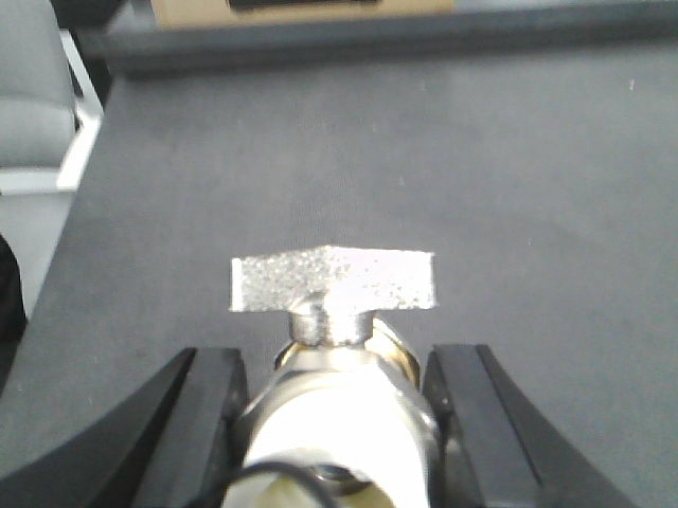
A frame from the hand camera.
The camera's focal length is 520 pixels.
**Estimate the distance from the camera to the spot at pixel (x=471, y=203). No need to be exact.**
652 mm.

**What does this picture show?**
A dark gripper holds a shiny metal fitting with a flat silver T-shaped handle above a dark grey surface, with part of a grey chair at the left.

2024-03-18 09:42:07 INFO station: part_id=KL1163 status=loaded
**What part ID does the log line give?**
The part ID in the log line is KL1163.

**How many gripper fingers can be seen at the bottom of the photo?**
Two gripper fingers can be seen.

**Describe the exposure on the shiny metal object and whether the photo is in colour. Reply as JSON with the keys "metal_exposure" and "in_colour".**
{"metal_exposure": "overexposed in places", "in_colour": true}

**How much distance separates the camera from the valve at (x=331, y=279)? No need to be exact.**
114 mm.

